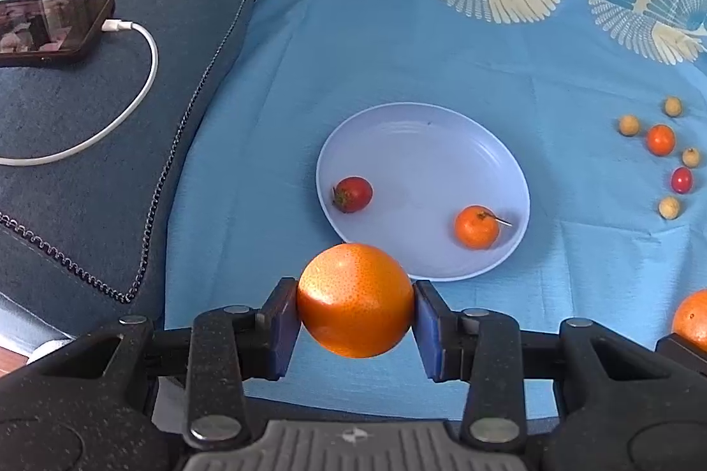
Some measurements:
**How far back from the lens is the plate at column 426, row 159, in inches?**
Roughly 17.4 in from the viewpoint.

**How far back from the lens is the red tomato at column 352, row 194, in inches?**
Roughly 15.3 in from the viewpoint.

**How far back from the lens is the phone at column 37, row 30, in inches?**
Roughly 10.7 in from the viewpoint.

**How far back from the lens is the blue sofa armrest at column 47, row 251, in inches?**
Roughly 8.9 in from the viewpoint.

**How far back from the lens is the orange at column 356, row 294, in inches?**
Roughly 4.9 in from the viewpoint.

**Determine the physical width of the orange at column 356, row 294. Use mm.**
roughly 33 mm

